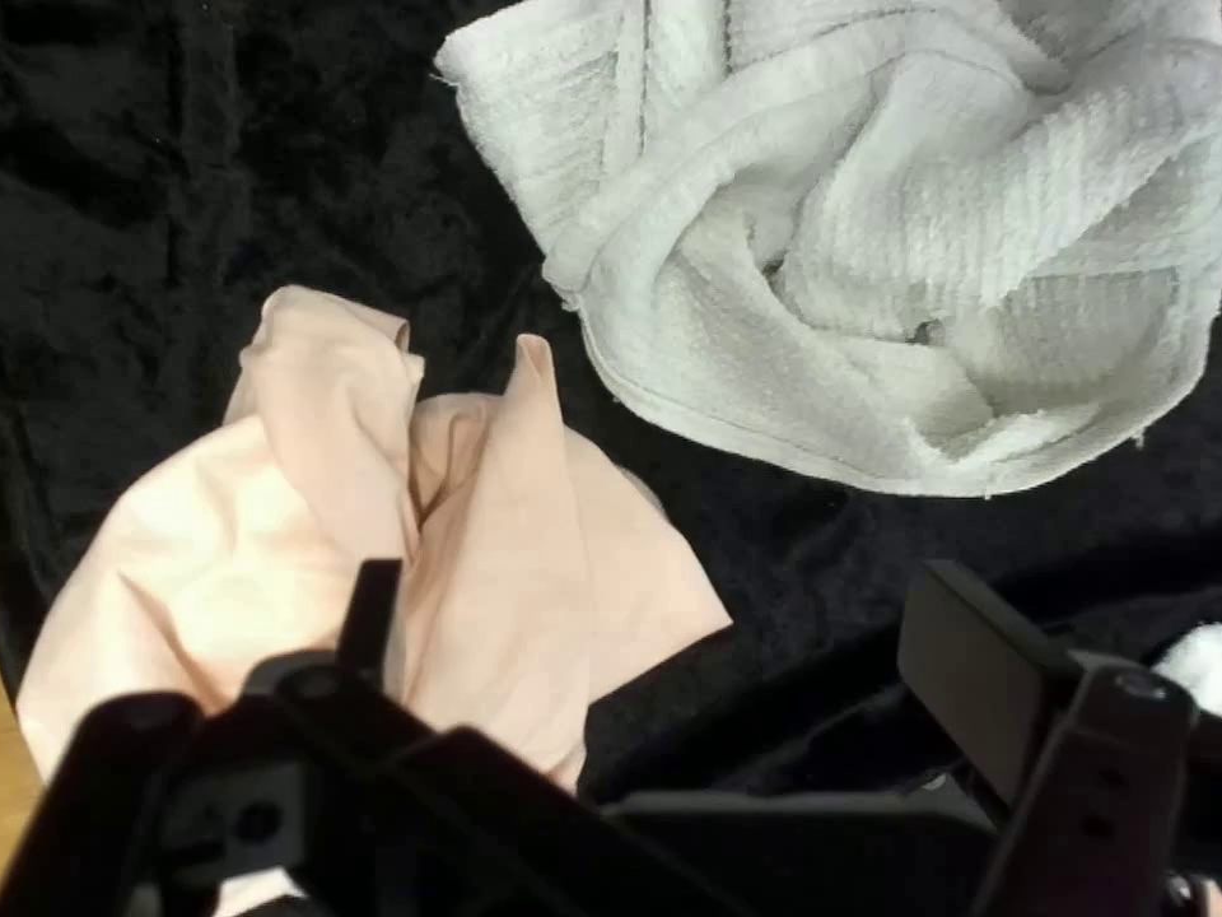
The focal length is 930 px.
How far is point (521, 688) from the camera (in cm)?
27.3
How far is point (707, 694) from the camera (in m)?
0.338
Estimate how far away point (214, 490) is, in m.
0.256
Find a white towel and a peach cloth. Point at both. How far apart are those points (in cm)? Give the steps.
White towel: pixel (887, 208), depth ≈ 24.2 cm
Peach cloth: pixel (344, 475), depth ≈ 24.8 cm
Gap in the image plane ≈ 15.8 cm
Depth gap = 24.8 − 24.2 = 0.6 cm
Straight-line distance = √(gap in the image plane² + depth gap²) = √(15.8² + 0.6²) = 15.8 cm
